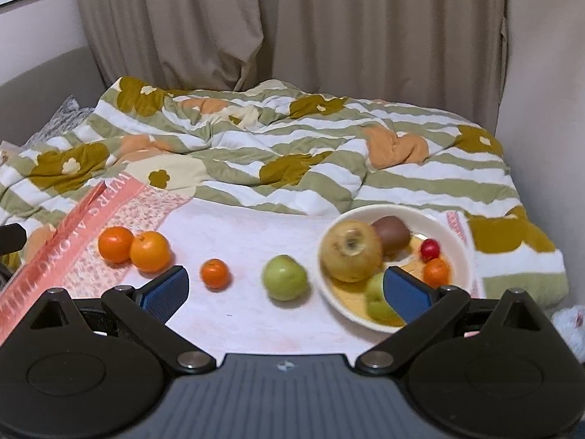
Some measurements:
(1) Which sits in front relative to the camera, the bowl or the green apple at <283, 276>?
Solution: green apple
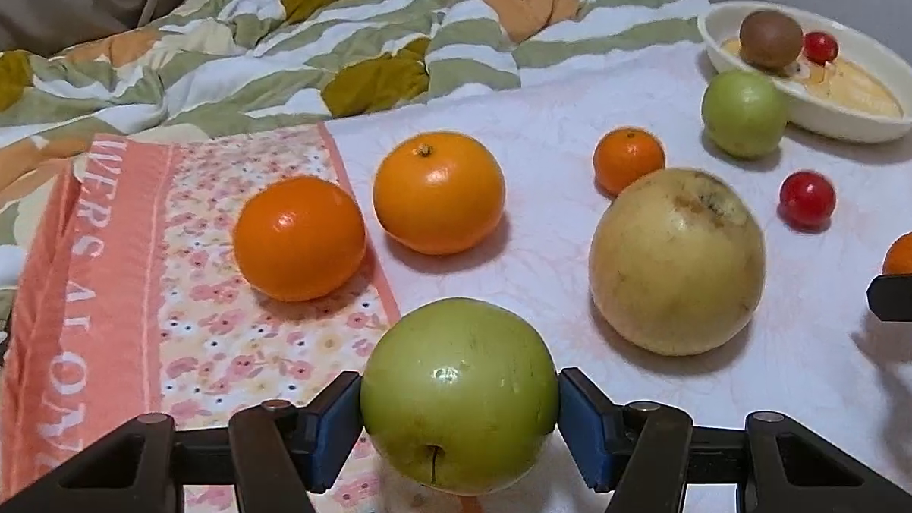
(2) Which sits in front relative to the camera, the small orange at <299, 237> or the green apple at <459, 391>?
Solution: green apple
